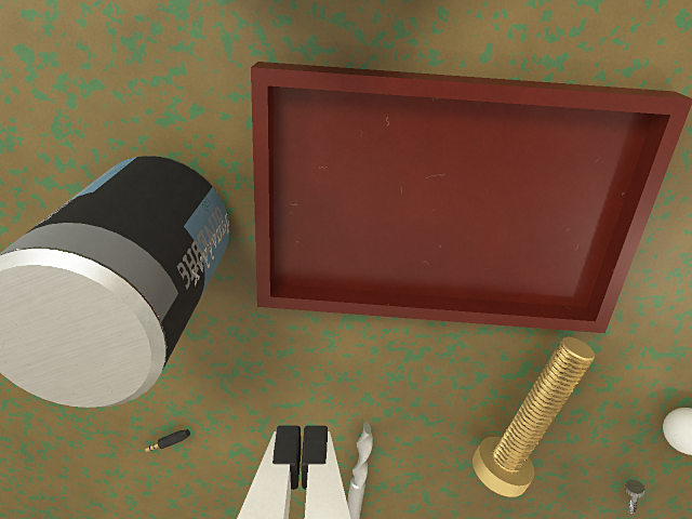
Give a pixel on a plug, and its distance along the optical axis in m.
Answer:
(170, 440), 0.366 m

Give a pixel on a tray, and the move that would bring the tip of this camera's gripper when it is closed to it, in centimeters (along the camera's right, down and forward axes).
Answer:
[453, 194], offset (6.9, -8.8, 11.5)

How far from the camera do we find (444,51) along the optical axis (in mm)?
241

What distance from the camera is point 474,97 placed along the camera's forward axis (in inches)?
9.22

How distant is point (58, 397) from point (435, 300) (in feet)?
0.629

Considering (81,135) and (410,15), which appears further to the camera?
(81,135)

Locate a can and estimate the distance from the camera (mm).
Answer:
[109, 283], 181 mm

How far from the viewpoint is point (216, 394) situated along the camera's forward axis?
1.155ft

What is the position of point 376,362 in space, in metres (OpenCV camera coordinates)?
(0.020, 0.066, 0.333)

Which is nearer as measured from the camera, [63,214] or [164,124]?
[63,214]

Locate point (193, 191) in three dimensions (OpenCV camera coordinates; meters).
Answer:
(-0.075, -0.033, 0.254)

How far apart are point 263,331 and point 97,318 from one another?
5.68 inches

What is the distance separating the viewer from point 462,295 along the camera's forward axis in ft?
0.990

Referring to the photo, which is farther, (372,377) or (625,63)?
(372,377)

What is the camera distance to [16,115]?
0.265 m

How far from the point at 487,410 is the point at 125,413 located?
0.249 meters

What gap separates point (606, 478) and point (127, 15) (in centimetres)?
41.7

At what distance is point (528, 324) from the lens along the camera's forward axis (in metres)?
0.293

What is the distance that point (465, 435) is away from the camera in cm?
36.0

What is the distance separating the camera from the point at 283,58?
24.6 cm

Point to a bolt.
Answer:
(531, 422)
